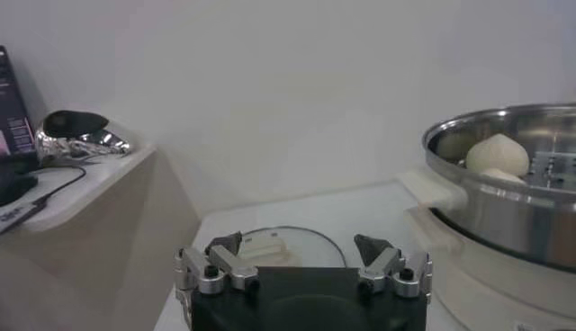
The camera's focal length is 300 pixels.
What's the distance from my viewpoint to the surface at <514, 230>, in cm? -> Around 26.2 centimetres.
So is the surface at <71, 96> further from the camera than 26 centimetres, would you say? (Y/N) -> Y
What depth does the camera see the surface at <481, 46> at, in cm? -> Around 62.2 centimetres.
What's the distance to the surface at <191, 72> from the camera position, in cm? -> Roughly 63.4 centimetres from the viewpoint.
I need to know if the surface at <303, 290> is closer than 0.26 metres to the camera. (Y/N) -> Y
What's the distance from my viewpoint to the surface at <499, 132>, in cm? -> Looks like 43.7 centimetres.
